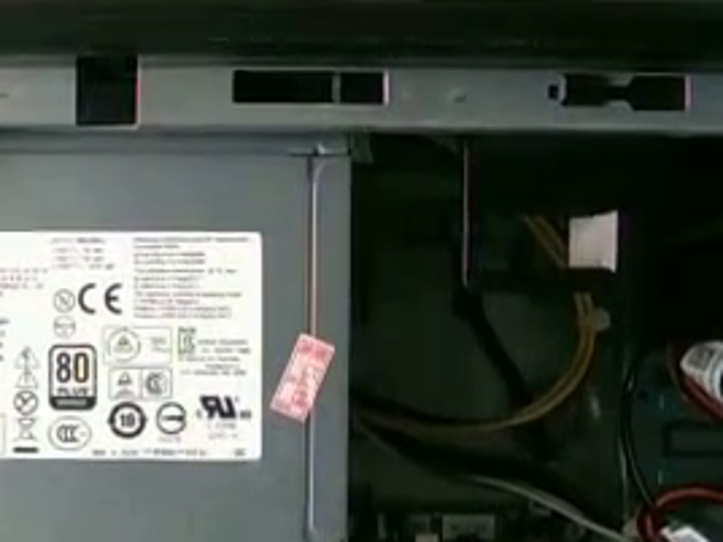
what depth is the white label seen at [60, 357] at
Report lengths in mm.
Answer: 194 mm
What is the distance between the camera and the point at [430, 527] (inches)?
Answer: 13.3 in
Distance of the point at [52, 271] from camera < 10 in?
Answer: Yes
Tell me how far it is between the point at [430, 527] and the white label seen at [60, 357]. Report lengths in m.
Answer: 0.176 m
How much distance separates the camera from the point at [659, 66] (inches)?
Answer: 7.9 in
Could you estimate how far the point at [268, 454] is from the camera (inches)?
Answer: 7.8 in
